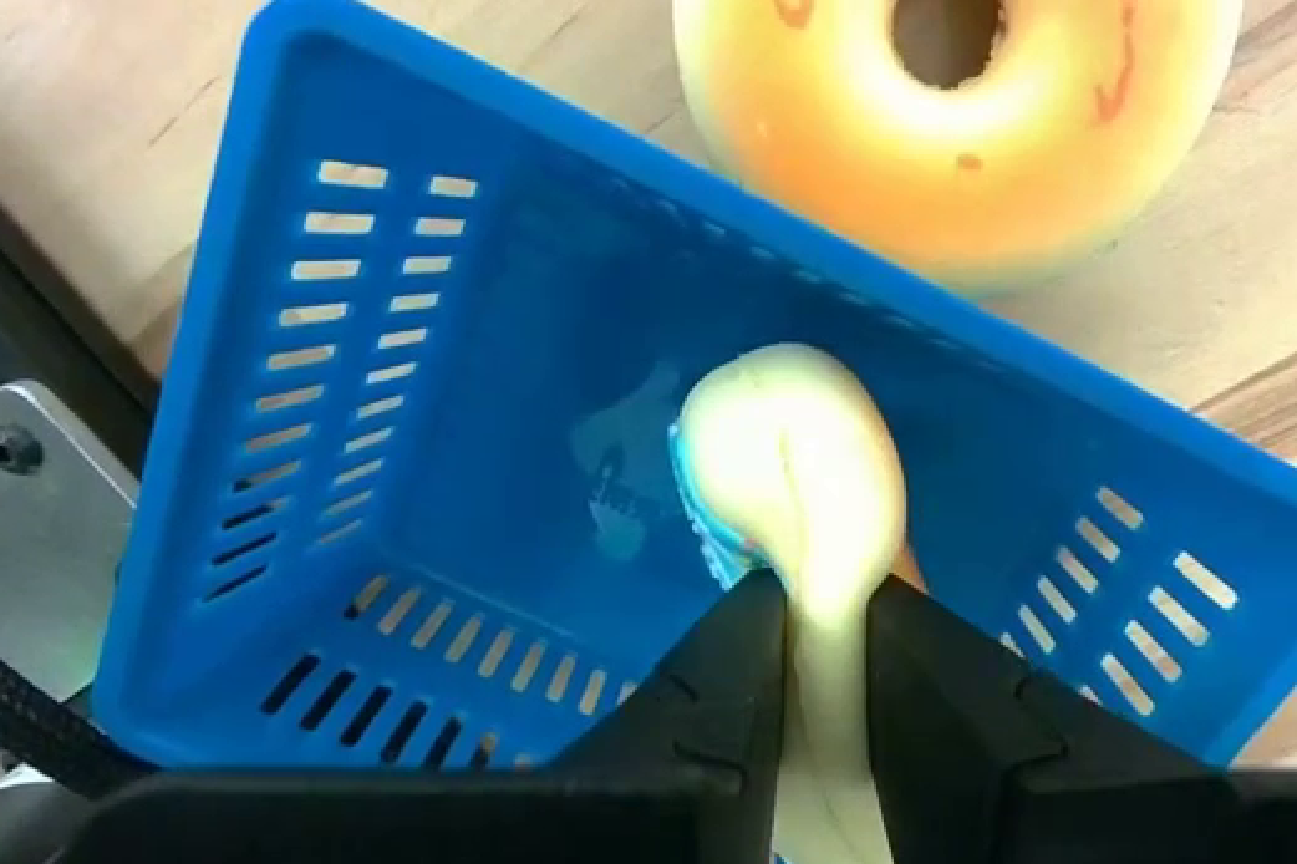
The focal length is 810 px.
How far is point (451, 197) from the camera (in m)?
0.135
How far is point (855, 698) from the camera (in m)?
0.094
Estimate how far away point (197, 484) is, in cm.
11.0
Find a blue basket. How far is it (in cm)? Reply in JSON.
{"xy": [342, 374], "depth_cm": 13.0}
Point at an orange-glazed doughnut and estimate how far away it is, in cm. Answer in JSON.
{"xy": [962, 113], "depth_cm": 11.3}
